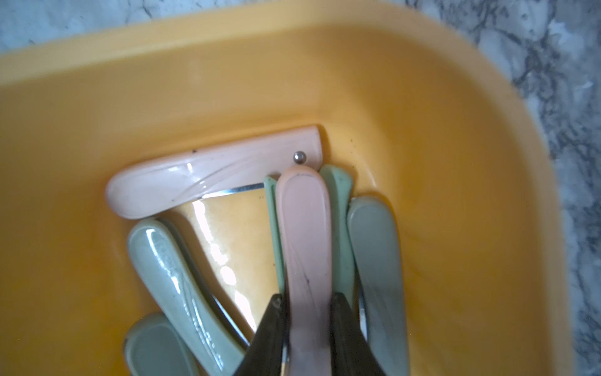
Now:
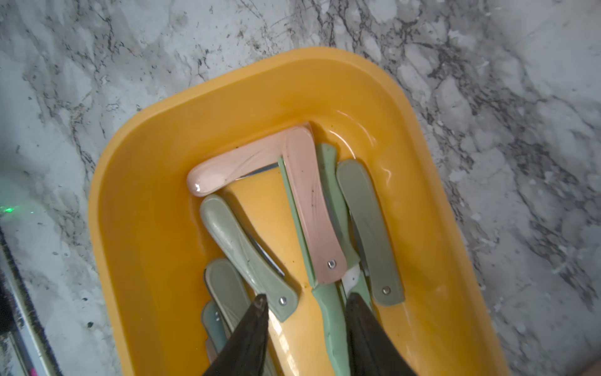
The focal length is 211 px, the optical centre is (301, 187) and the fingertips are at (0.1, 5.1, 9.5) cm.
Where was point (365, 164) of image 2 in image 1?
[392, 209]
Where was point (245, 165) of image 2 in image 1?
[208, 182]
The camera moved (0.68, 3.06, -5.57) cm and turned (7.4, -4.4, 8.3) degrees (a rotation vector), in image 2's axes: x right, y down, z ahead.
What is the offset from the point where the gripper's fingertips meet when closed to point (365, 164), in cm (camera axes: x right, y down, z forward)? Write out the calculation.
Same point in image 1: (392, 209)
Lens distortion: small
Without the rotation = (392, 209) rotated by (-7.4, 4.4, -8.3) degrees = (418, 223)
Shift in y = 223 − 164 = 59 px
Pixels from centre = 223 − 187 = 36 px
Depth = (focal length × move down − pixels from centre × move ahead) ÷ shift = (211 × 3.06 − 36 × (-5.57)) ÷ 59 = (645.66 − (-200.52)) ÷ 59 = 846.18 ÷ 59 = 14.3 cm
Right of the camera ≈ 4.4 cm
Down from the camera ≈ -1.4 cm
From the fingertips = (right, down, depth) − fingertips = (4.4, -1.4, 14.3) − (0.1, 5.1, 9.5) = (4.3, -6.5, 4.8) cm
Between the fingers? no
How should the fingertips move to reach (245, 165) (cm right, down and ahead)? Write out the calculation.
Same point in image 1: (208, 182)
Lens distortion: small
Without the rotation = (208, 182) rotated by (-7.4, 4.4, -8.3) degrees = (228, 221)
Shift in y = 221 − 165 = 56 px
Pixels from centre = 221 − 187 = 34 px
Depth = (focal length × move down − pixels from centre × move ahead) ÷ shift = (211 × 3.06 − 34 × (-5.57)) ÷ 56 = (645.66 − (-189.38)) ÷ 56 = 835.04 ÷ 56 = 14.9 cm
Right of the camera ≈ -3.9 cm
Down from the camera ≈ -1.4 cm
From the fingertips = (right, down, depth) − fingertips = (-3.9, -1.4, 14.9) − (0.1, 5.1, 9.5) = (-4.0, -6.5, 5.4) cm
Between the fingers? no
